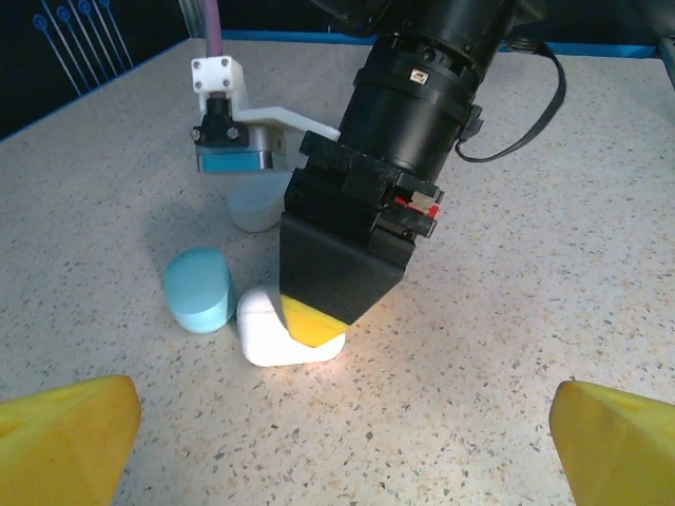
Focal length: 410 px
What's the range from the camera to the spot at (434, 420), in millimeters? 203 millimeters.
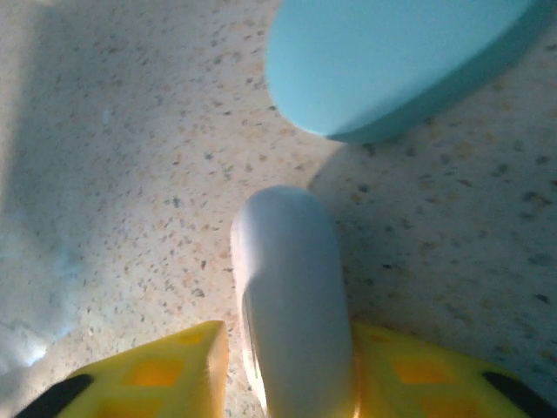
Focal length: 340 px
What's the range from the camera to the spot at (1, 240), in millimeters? 282 millimeters.
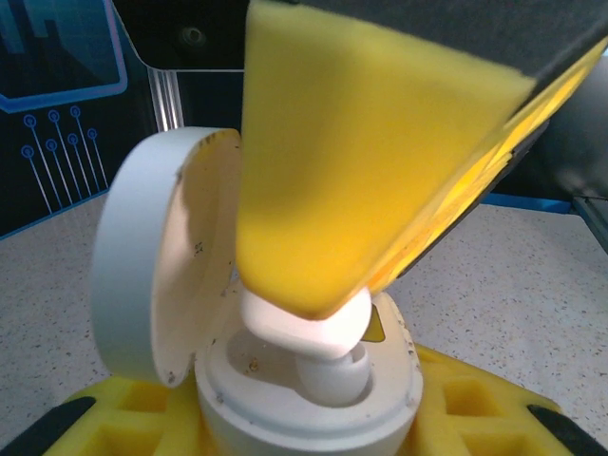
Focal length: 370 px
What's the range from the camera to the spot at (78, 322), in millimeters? 328 millimeters.
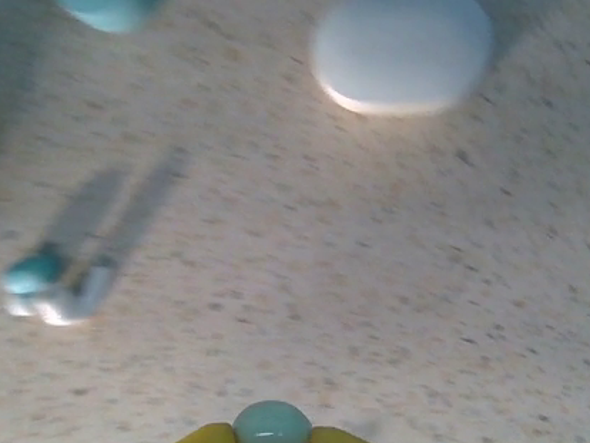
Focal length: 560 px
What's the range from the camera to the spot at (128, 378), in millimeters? 225 millimeters.
